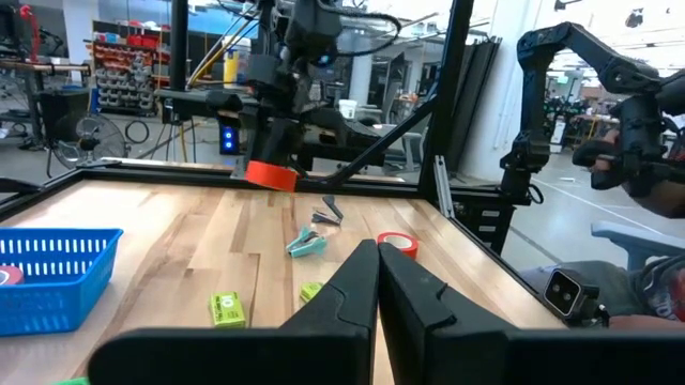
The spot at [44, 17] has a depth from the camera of 324.4 cm.
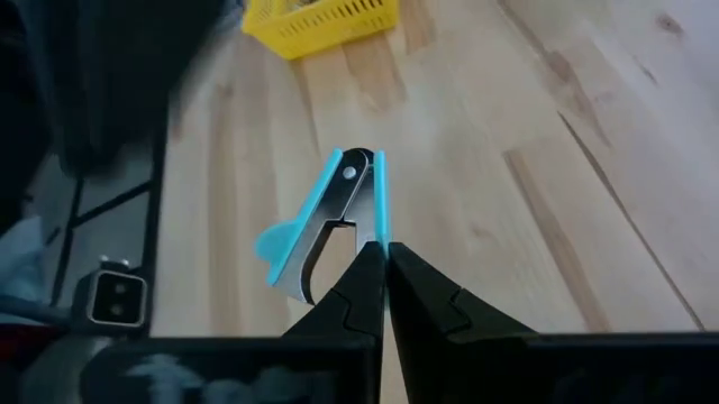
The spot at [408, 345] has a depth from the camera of 8.4 cm.
